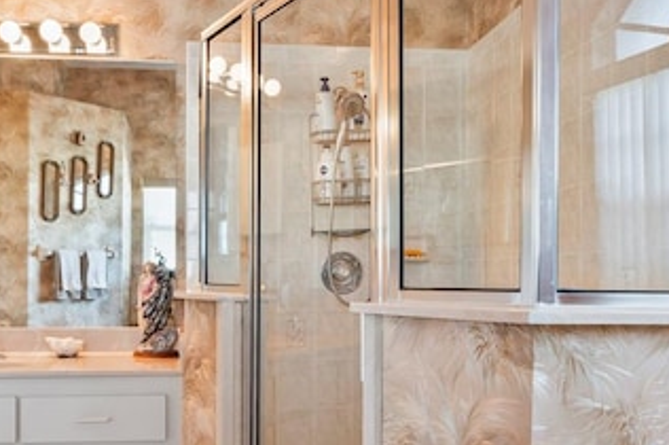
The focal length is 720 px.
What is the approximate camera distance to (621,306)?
120 centimetres

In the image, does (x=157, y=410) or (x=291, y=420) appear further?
(x=157, y=410)

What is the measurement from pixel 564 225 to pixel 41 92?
2.26 metres

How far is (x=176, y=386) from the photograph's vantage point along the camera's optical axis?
2.36 meters

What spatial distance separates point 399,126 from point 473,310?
49cm

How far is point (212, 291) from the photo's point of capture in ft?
6.97

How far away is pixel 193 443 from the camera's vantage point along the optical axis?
82.3 inches

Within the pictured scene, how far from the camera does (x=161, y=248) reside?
2.84 metres

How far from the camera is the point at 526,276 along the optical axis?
119 centimetres

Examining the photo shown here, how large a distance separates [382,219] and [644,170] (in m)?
0.55

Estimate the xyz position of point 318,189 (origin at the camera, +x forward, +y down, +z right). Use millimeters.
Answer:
(1957, -84, -49)

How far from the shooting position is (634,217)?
151 cm

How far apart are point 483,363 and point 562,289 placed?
171 millimetres

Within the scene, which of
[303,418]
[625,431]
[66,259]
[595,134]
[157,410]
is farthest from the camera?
[66,259]

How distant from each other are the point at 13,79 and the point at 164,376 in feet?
4.47

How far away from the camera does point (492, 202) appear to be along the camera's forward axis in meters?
1.36

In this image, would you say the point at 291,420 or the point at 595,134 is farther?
the point at 291,420

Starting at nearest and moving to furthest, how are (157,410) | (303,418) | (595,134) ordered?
(595,134), (303,418), (157,410)

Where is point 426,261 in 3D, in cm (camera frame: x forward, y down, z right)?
(145, 8, 18)

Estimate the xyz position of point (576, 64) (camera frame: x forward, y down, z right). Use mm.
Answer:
(1395, -279, 430)

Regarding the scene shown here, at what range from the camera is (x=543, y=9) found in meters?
1.23

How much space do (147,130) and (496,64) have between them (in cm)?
175

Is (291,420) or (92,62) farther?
(92,62)
